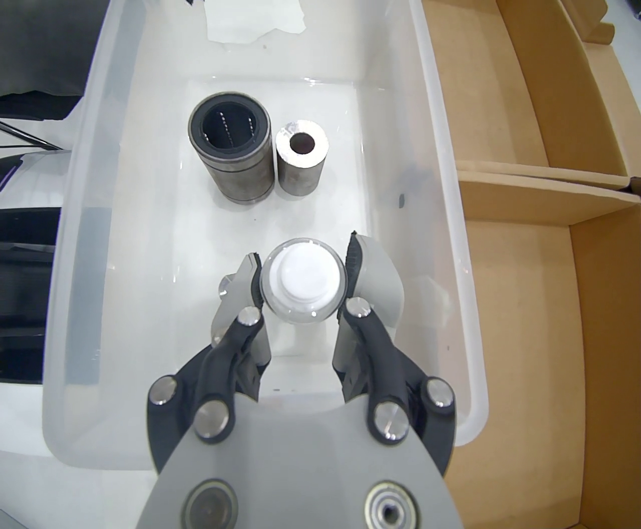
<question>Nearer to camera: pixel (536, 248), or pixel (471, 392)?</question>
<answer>pixel (471, 392)</answer>
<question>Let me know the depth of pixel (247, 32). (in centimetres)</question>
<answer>19.0</answer>
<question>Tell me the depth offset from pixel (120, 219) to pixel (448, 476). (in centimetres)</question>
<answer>4.7</answer>
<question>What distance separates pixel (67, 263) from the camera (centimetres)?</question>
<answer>10.1</answer>
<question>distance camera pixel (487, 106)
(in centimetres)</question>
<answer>25.4</answer>
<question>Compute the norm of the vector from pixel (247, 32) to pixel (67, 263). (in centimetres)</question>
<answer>21.6</answer>
